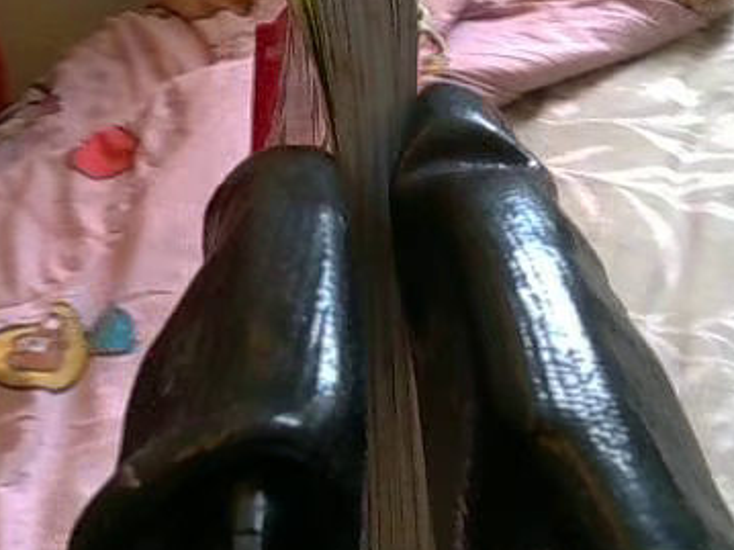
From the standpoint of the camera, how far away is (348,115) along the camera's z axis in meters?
0.096

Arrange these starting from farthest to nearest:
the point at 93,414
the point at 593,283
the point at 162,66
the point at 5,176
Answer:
the point at 162,66, the point at 5,176, the point at 93,414, the point at 593,283

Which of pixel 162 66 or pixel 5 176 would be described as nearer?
pixel 5 176

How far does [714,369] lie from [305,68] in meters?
0.494

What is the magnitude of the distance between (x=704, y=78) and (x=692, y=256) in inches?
9.63

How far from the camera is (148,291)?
55.9 centimetres

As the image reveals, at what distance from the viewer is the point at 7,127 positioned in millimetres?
769

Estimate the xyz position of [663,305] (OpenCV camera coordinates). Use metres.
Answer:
(0.203, 0.021, 0.567)

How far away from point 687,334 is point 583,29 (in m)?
0.347

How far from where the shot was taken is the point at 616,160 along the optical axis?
68.4 cm

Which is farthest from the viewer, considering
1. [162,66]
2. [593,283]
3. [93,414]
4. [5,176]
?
[162,66]

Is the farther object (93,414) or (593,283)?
(93,414)

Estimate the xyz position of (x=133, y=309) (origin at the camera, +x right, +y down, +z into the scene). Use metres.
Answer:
(-0.160, 0.024, 0.552)

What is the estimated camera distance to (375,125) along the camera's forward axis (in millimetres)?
96

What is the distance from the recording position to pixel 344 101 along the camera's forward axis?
96 mm

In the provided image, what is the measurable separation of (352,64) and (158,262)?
1.640 feet

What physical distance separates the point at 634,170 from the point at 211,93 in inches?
14.13

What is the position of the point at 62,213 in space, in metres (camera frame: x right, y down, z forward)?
(-0.235, -0.047, 0.618)

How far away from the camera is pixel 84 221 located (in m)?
0.611

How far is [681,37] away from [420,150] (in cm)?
80.8

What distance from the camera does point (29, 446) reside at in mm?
493

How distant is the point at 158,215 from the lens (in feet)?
1.951
